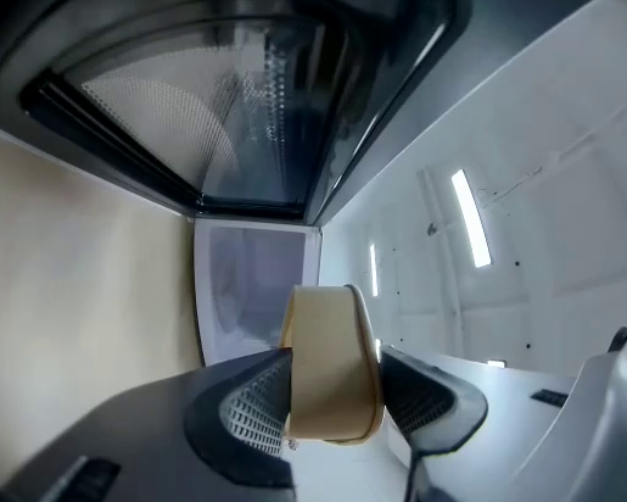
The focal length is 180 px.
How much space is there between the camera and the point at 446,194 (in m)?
2.695

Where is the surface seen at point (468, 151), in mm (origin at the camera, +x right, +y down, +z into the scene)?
(2464, -1675, 2189)

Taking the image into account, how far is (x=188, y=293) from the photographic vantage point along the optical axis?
31.5cm

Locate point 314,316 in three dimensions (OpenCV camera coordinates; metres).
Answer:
(0.000, 0.037, 0.101)

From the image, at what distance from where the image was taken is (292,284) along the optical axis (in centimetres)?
34.7

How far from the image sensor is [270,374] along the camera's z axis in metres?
0.068

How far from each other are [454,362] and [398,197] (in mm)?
3646

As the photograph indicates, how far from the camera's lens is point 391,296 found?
4118 mm

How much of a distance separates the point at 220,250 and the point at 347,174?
0.286 m

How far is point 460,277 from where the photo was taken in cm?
233.8

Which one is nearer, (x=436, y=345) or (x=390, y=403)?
(x=390, y=403)

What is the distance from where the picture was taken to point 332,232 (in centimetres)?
526.5

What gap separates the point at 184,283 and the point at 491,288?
3.090 metres

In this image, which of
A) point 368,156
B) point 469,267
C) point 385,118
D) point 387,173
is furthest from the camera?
point 387,173

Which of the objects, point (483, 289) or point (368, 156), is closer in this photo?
point (368, 156)

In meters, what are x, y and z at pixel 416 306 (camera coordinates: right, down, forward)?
(2.051, 1.107, 3.213)

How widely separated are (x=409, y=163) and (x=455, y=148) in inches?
35.40

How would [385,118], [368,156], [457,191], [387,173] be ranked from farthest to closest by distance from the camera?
[387,173], [457,191], [368,156], [385,118]

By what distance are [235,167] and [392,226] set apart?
15.204 ft

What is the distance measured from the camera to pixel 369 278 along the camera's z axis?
496.3cm

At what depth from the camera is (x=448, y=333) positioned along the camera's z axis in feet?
7.705

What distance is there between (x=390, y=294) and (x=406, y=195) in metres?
2.394

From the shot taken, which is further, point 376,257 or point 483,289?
point 376,257
